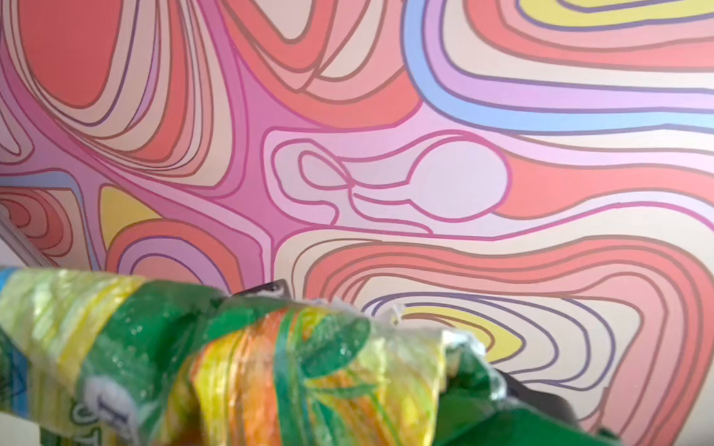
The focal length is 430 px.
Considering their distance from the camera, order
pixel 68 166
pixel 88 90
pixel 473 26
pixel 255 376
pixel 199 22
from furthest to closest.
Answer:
pixel 68 166
pixel 88 90
pixel 199 22
pixel 473 26
pixel 255 376

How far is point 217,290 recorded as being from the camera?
95mm

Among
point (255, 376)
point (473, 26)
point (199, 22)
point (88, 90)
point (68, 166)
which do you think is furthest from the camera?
point (68, 166)

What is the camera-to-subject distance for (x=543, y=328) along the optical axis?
51.5 cm

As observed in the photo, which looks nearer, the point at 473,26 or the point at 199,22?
the point at 473,26

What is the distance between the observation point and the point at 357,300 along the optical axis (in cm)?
53.5

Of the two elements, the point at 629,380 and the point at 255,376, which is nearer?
the point at 255,376

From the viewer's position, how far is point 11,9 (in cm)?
49.0

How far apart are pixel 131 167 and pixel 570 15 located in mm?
494

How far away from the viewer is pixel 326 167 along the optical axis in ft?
1.604

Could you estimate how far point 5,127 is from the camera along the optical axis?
21.40 inches

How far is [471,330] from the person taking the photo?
527 millimetres

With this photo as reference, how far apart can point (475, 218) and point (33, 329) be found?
447mm

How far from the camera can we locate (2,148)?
0.555m

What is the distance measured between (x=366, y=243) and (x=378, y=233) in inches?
0.70

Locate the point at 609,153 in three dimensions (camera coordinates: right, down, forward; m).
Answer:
(0.222, -0.058, 0.450)

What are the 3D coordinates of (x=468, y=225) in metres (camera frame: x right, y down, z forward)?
(0.112, 0.004, 0.488)

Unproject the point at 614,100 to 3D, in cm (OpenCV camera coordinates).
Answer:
(21.9, -9.9, 43.6)

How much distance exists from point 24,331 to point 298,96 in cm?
41.9

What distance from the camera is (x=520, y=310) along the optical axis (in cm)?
51.2

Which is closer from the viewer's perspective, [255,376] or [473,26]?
[255,376]

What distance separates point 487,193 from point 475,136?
0.183 feet

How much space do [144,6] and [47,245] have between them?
380mm
